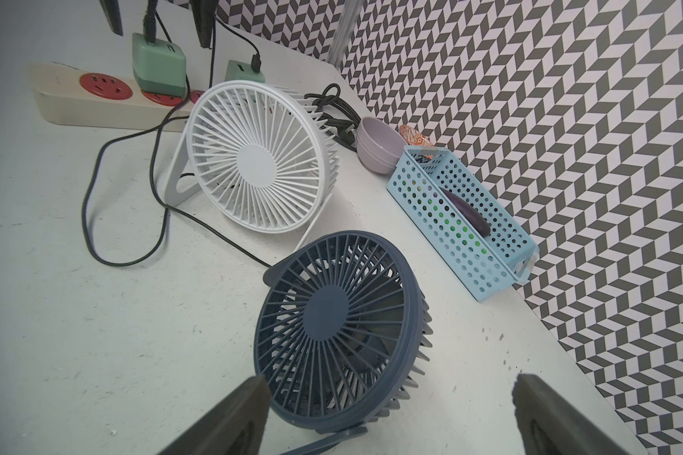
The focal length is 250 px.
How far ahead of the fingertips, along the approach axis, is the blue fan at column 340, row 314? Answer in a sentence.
Ignoring sideways offset, the blue fan is ahead of the fingertips along the approach axis by 7 centimetres.
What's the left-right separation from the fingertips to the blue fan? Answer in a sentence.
The sideways correction needed to align the end effector with the blue fan is 3 centimetres left.
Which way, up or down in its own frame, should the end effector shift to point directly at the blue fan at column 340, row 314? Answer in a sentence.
To aim directly at the blue fan at column 340, row 314, the end effector must shift, in its own frame, down.
